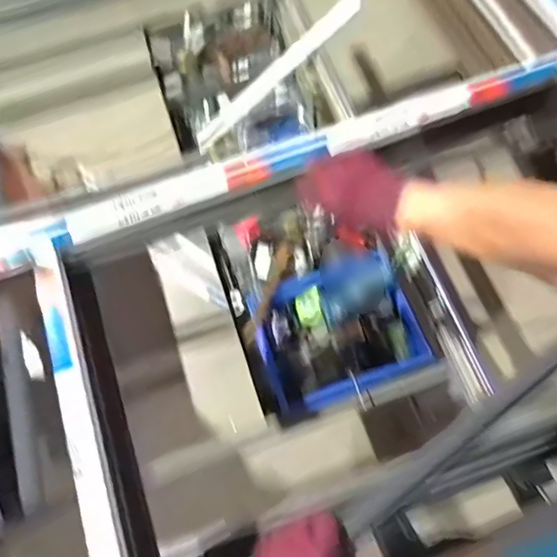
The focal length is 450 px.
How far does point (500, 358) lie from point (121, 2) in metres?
1.69

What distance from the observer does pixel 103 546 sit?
478 mm

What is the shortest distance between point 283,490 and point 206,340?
54.9cm

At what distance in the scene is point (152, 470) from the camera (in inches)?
49.76

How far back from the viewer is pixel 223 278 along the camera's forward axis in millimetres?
1101

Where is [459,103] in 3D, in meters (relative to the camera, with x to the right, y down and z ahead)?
(0.262, -0.253, 0.654)

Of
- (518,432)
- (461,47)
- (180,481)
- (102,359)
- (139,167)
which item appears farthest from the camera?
(139,167)

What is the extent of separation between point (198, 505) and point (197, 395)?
0.33 meters

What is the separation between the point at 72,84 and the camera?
159.2 cm

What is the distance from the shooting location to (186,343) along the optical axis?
157.3cm

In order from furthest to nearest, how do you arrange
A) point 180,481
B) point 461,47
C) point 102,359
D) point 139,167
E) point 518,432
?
1. point 139,167
2. point 180,481
3. point 461,47
4. point 518,432
5. point 102,359

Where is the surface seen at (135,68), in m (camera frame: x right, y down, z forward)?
(-0.503, -0.740, 1.592)

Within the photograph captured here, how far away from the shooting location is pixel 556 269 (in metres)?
0.42

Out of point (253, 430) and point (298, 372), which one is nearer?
point (298, 372)

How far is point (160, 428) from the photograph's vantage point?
1383mm

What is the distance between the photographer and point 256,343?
3.277 ft

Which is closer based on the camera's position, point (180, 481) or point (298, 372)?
point (298, 372)

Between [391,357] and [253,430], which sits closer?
[391,357]

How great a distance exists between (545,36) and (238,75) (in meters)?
0.84

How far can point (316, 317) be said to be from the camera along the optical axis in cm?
101.7

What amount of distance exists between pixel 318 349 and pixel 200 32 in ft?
3.33

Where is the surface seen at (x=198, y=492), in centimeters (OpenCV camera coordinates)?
(-23.0, 61.8, 130.5)

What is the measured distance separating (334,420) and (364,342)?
515mm
